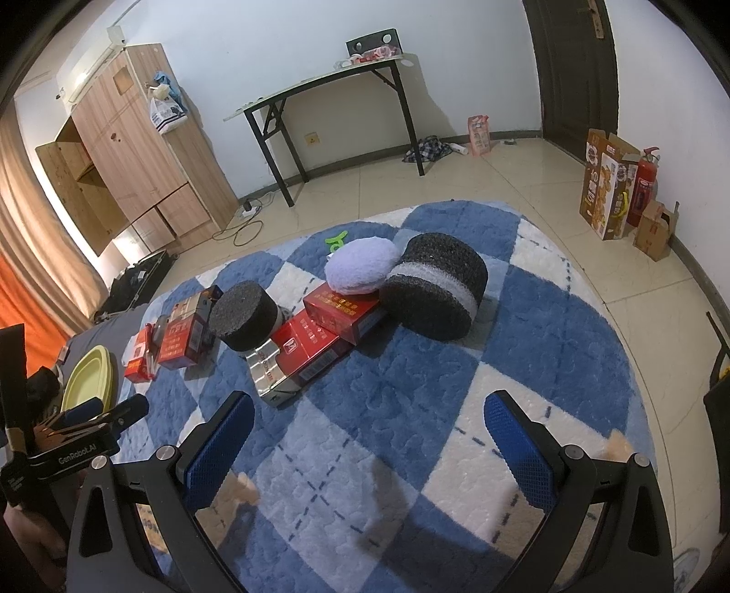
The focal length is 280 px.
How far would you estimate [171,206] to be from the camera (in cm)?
158.8

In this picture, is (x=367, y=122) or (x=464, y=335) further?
(x=367, y=122)

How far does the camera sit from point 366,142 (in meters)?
1.802

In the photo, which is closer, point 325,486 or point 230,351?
point 325,486

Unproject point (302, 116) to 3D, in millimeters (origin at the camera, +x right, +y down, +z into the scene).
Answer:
(-464, -1330, 1629)

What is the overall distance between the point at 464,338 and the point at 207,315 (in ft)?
0.970

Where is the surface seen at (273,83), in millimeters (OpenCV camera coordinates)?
(-655, -1518, 1409)

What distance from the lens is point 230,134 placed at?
1.652 meters

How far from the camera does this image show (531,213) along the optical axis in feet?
3.646

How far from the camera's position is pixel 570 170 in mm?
1273

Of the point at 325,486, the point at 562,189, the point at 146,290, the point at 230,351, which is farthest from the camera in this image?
the point at 146,290

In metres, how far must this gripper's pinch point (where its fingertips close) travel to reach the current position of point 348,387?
0.107

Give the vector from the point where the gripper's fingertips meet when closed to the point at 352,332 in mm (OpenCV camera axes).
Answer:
(-13, -15, 85)

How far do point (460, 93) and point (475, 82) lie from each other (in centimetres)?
14.4

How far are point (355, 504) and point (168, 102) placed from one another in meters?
2.200

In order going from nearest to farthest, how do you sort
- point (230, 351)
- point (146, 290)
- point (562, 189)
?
point (230, 351) → point (562, 189) → point (146, 290)

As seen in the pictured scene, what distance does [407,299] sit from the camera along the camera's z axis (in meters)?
0.193

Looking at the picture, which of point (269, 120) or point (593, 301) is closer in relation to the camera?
point (593, 301)

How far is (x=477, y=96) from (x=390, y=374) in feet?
6.848

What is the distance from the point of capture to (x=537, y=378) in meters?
0.180

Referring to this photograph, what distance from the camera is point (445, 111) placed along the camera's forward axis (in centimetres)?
158.0

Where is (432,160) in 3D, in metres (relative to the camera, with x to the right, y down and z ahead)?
(0.422, -0.957, 1.671)

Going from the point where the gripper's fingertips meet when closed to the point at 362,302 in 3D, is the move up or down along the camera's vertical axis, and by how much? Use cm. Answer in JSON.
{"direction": "up", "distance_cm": 3.9}

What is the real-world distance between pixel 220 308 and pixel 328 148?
6.372 feet

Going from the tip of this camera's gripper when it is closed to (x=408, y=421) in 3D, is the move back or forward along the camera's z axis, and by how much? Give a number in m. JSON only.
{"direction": "forward", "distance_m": 0.066}

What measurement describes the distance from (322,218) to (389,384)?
56.57 inches

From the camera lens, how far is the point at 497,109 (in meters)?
1.518
